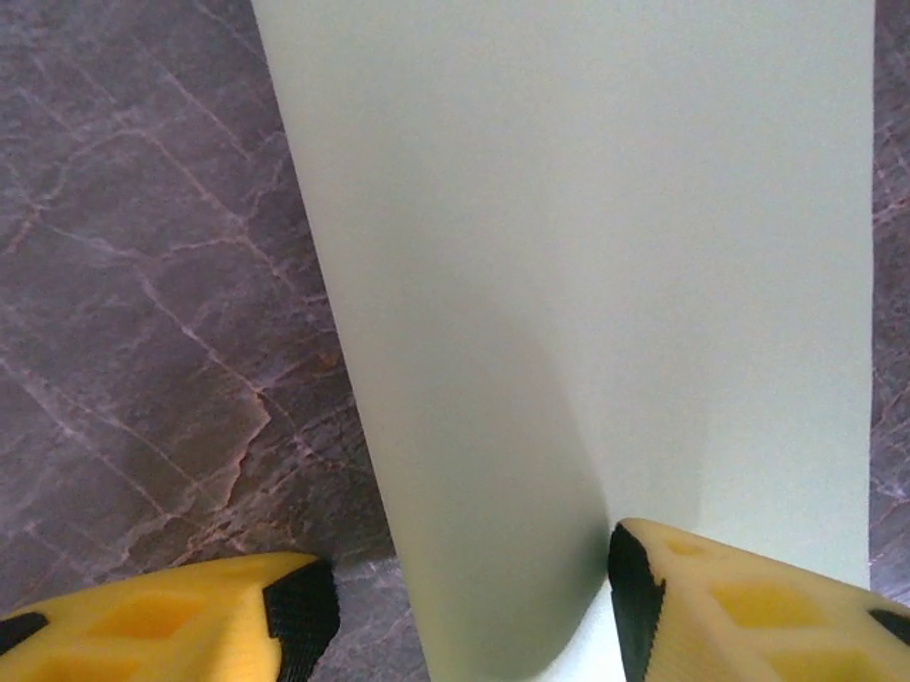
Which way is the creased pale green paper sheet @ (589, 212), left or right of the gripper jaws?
right
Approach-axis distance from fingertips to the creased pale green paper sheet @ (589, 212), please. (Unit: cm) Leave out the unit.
1.2
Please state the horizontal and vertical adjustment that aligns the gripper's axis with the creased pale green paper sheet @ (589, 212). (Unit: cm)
1.9 to the right and 5.4 up
